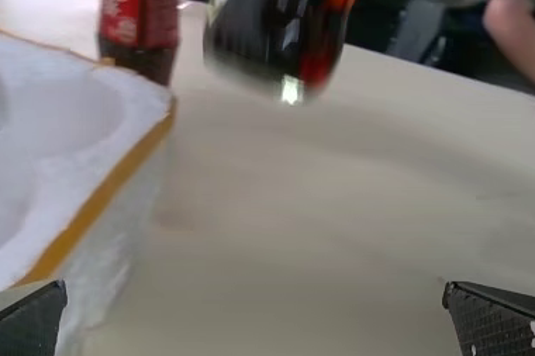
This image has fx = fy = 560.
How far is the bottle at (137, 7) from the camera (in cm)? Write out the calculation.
Physical size ~ 4.8 cm
Edge pixels: (102, 7), (178, 9)
Size in pixels = sqrt((178 - 102)**2 + (9 - 7)**2) = 76 px
Depth = focal length * physical size / size in pixels = 560 * 4.8 / 76 = 35.4 cm
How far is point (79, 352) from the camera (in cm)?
26.2
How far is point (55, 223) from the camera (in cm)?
18.6
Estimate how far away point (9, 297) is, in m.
0.088
